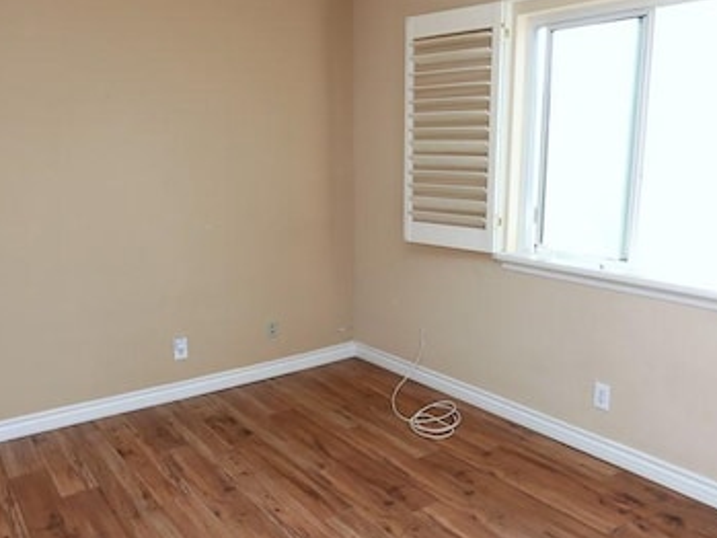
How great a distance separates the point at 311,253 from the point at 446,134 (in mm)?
1186

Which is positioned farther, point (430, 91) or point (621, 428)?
point (430, 91)

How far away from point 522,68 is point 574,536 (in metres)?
2.13

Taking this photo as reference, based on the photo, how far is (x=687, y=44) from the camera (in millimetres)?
2554

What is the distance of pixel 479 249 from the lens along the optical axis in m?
3.28

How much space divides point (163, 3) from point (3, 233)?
1.40m

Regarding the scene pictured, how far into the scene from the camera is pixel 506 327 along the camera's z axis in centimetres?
326

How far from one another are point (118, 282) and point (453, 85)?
2.03m

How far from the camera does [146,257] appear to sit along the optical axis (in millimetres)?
3377

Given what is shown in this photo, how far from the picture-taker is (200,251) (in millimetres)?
3566

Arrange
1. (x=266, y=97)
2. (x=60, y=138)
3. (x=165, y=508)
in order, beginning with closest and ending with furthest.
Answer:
(x=165, y=508) → (x=60, y=138) → (x=266, y=97)

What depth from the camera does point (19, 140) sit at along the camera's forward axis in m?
2.94

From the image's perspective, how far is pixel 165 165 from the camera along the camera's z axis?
3372 millimetres

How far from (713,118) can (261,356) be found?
2.70m

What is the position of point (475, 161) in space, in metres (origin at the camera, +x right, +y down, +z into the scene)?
(0.60, -0.55, 3.24)

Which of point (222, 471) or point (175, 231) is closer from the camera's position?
point (222, 471)

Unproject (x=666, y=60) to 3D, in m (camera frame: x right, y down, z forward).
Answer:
(1.26, -0.85, 2.62)

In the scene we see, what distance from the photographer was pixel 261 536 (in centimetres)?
234

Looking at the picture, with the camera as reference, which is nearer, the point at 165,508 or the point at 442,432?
the point at 165,508

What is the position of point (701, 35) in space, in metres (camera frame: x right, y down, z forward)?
(1.34, -0.91, 2.51)

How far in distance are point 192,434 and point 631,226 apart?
233 cm

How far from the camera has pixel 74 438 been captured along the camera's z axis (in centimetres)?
311

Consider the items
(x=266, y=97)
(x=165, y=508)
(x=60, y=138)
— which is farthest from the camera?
(x=266, y=97)
